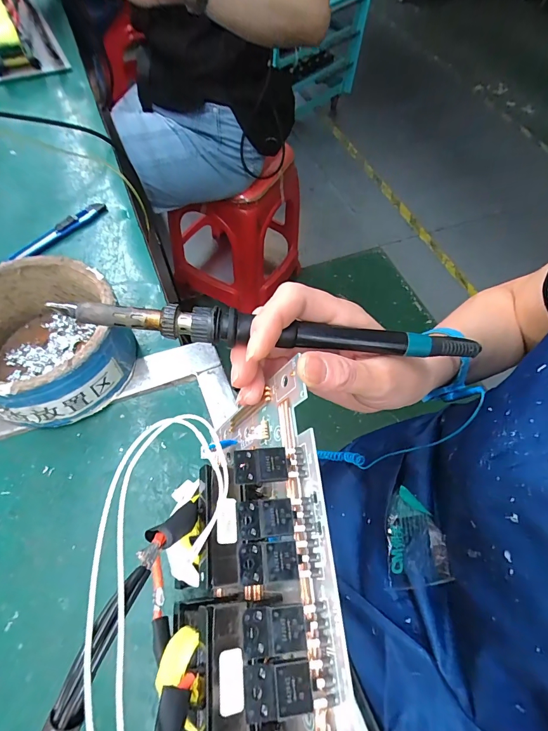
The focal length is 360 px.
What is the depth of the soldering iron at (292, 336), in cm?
19.8
